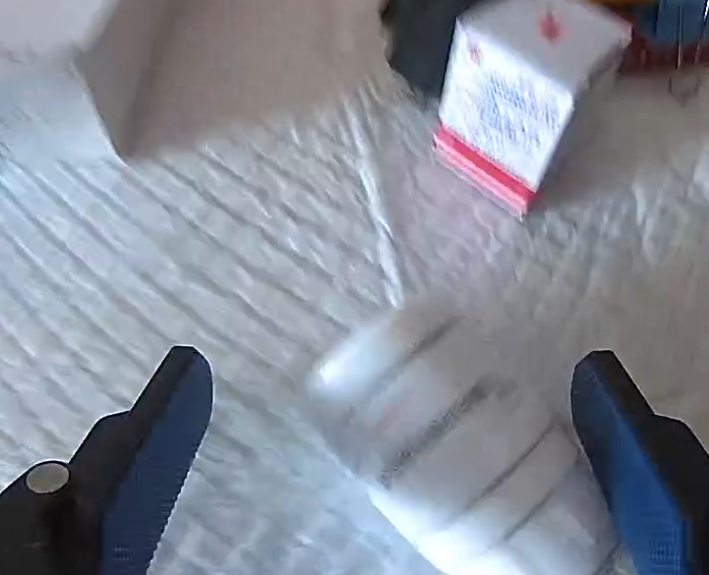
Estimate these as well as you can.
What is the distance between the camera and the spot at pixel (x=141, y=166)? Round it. 7 inches
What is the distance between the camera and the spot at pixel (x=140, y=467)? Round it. 3 inches
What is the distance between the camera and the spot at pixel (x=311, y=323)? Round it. 6 inches
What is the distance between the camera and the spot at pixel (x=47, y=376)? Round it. 6 inches
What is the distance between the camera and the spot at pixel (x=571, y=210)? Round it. 7 inches
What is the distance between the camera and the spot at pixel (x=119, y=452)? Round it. 3 inches
